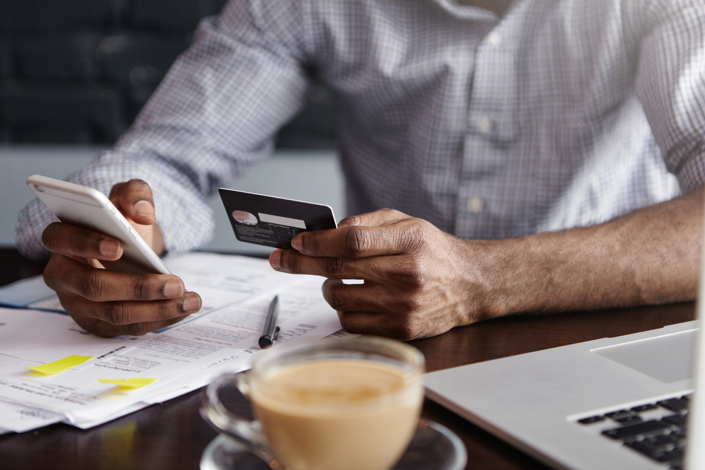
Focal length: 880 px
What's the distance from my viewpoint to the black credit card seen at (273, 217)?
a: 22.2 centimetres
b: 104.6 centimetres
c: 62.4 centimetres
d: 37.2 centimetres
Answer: c: 62.4 centimetres
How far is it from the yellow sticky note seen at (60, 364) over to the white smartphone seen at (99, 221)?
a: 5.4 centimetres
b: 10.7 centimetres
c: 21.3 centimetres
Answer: b: 10.7 centimetres
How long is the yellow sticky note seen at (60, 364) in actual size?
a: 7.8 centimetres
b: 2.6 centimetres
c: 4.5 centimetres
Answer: c: 4.5 centimetres
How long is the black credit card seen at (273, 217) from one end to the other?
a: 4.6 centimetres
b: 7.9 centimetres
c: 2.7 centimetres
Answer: b: 7.9 centimetres
